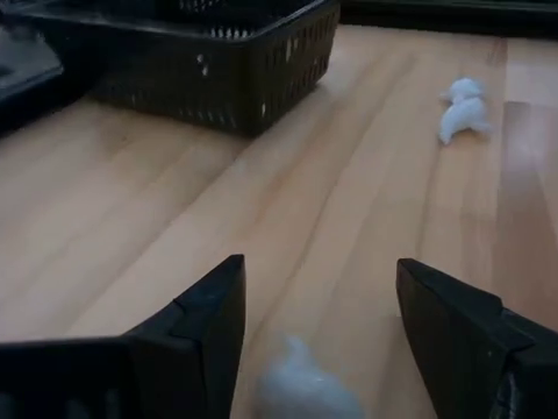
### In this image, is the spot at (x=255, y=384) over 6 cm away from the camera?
yep

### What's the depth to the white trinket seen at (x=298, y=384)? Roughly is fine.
10 cm

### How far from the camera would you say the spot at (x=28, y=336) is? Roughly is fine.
12 cm

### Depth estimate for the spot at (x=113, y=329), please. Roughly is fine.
12 cm

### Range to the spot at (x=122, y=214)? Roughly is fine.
16 cm

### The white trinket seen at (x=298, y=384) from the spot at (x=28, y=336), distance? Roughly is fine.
8 cm

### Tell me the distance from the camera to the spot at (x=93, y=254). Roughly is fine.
14 cm

